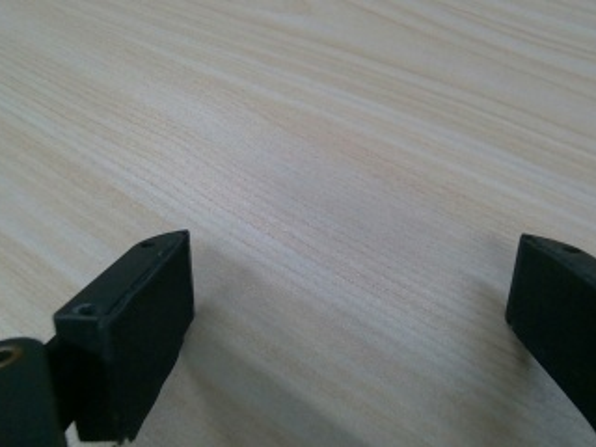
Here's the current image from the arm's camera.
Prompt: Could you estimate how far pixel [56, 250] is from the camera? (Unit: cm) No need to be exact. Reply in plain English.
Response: Pixel [56, 250] is at a depth of 12 cm.

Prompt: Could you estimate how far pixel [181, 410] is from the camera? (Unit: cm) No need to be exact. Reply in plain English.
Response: Pixel [181, 410] is at a depth of 10 cm.

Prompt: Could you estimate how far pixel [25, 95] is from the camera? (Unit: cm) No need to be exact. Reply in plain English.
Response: Pixel [25, 95] is at a depth of 15 cm.

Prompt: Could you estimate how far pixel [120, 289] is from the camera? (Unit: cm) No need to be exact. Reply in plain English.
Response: Pixel [120, 289] is at a depth of 6 cm.

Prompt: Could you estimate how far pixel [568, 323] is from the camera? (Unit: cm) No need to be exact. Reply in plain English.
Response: Pixel [568, 323] is at a depth of 7 cm.

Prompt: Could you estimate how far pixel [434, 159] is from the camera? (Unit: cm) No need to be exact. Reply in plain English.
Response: Pixel [434, 159] is at a depth of 13 cm.

